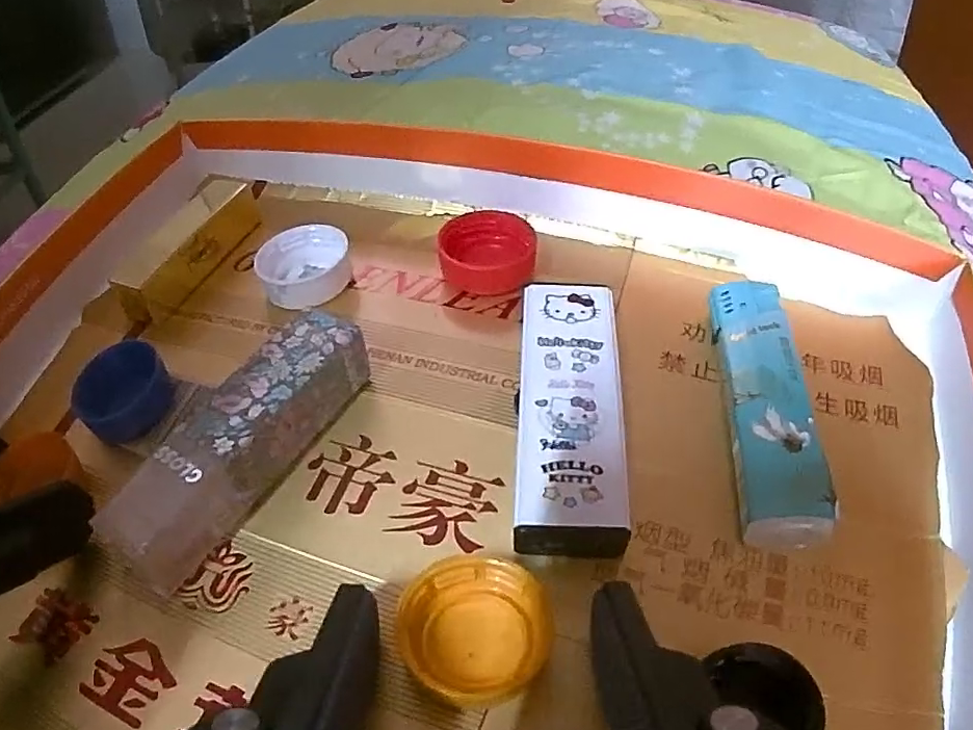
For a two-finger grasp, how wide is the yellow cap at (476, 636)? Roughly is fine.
~31 mm
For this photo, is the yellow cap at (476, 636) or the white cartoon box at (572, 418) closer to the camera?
the yellow cap
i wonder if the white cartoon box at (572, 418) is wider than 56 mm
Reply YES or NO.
NO
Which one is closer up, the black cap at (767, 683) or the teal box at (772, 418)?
the black cap
